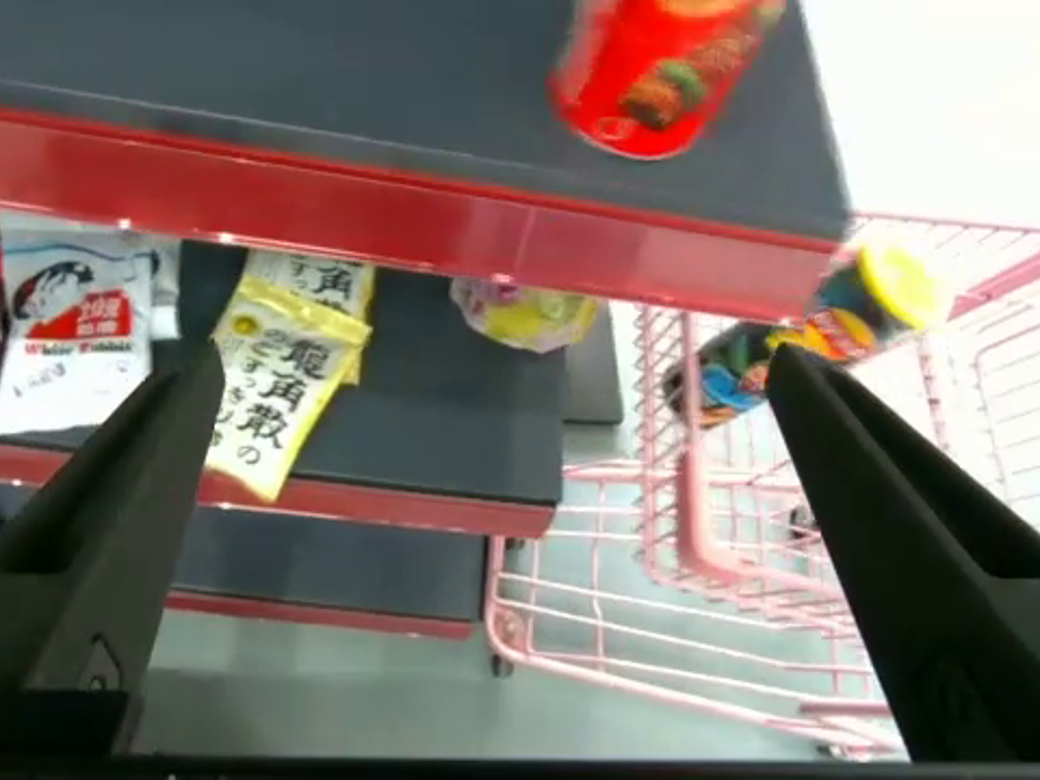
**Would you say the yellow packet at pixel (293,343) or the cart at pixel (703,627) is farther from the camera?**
cart

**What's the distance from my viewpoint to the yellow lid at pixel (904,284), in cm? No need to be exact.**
43

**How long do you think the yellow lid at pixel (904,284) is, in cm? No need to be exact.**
6

